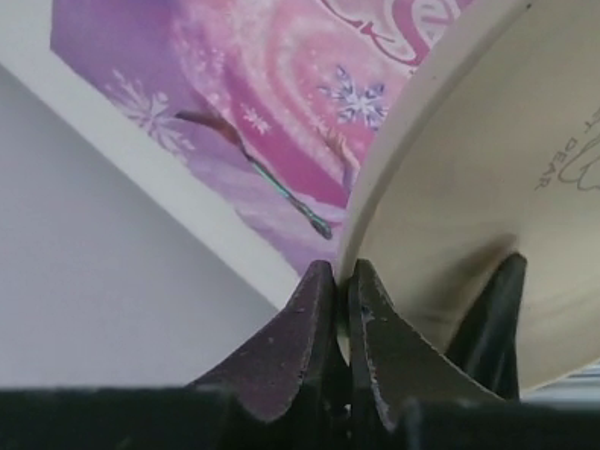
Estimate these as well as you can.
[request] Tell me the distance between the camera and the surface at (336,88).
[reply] 44.8 cm.
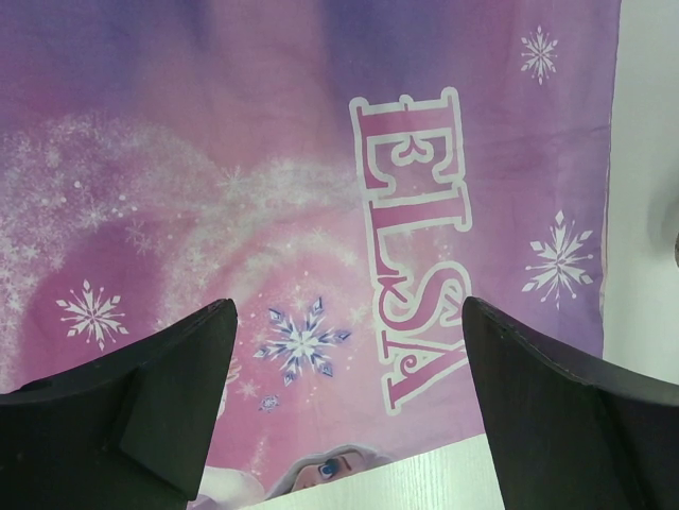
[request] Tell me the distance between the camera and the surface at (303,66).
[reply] 24.2 cm.
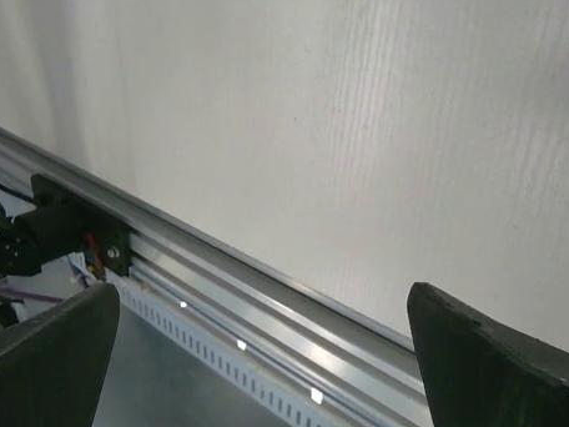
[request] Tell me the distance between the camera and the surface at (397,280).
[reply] 31.7 cm.
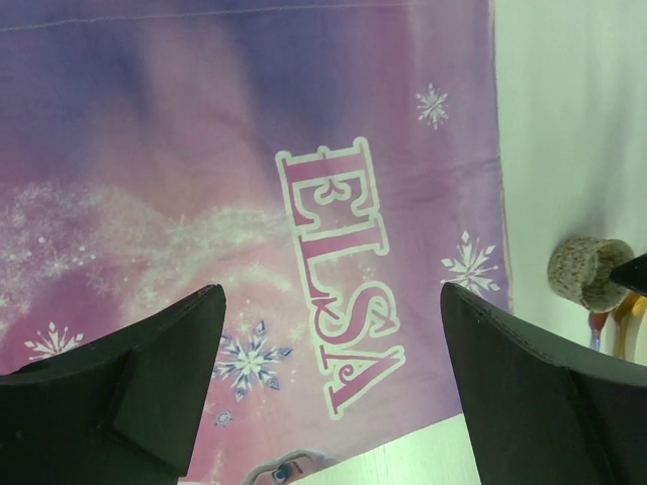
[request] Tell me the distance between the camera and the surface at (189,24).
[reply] 25.6 cm.
